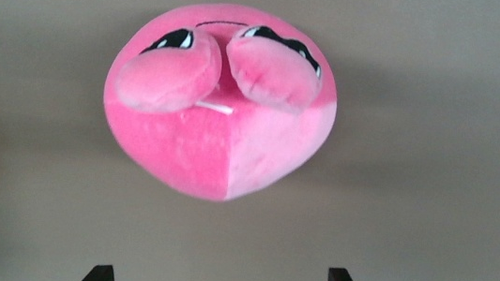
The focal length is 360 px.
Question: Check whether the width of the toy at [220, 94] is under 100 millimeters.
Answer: No.

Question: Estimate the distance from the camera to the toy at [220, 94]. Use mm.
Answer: 224

